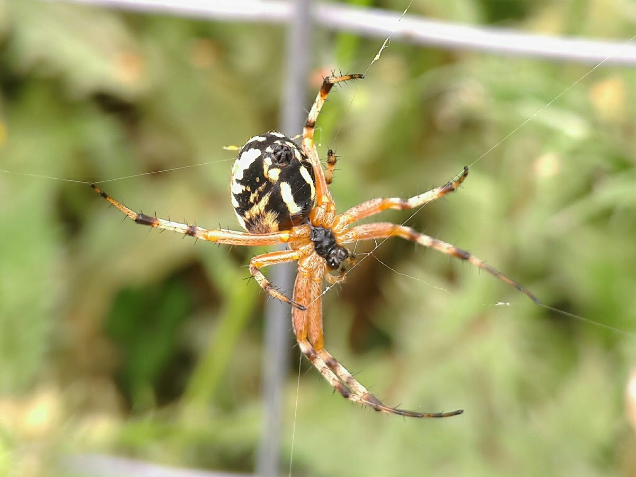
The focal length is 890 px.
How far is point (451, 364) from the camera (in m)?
0.106
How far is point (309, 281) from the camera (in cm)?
9.2
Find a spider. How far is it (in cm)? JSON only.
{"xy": [310, 232], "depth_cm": 9.1}
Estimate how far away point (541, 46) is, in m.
0.085
